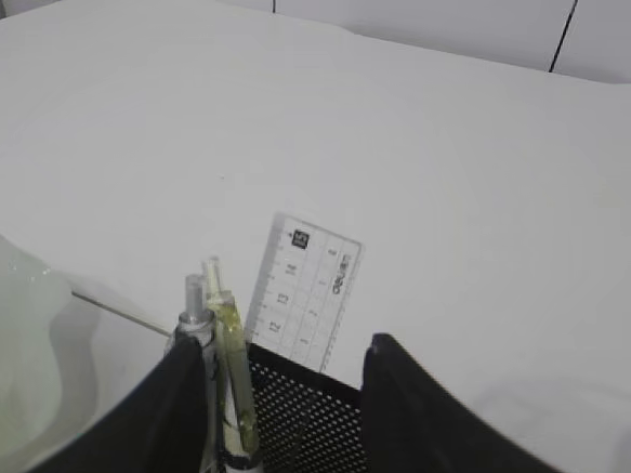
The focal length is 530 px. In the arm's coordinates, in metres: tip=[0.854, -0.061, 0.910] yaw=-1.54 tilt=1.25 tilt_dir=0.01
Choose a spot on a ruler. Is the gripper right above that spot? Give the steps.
Ruler: pixel (310, 264)
Going straight down, the gripper lands at: (271, 468)
Error right in the picture ≈ 0.010 m
Error up in the picture ≈ 0.039 m
Picture right, in the arm's axes = (cos(yaw), sin(yaw)) = (cos(-1.54), sin(-1.54)) = (0.031, -1.000)
Picture up, in the arm's axes = (-sin(yaw), cos(yaw)) = (1.000, 0.031)
Move = error right * picture right + error up * picture up = 0.010 * (0.031, -1.000) + 0.039 * (1.000, 0.031) = (0.039, -0.009) m
New position = tip + move = (0.854, -0.061) + (0.039, -0.009) = (0.893, -0.070) m
Distance to move = sqrt(0.039^2 + (-0.009)^2) = 0.040 m
Lined up (within 0.02 m)? 0.040 >= 0.02, so no
